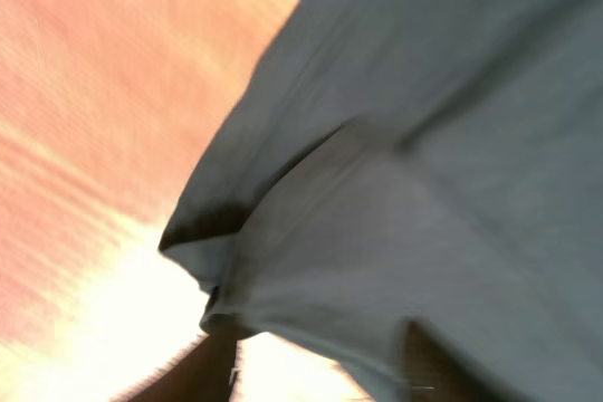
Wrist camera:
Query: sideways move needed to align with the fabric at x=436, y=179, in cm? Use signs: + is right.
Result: 6.5
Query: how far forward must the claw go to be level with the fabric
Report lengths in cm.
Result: 12.2
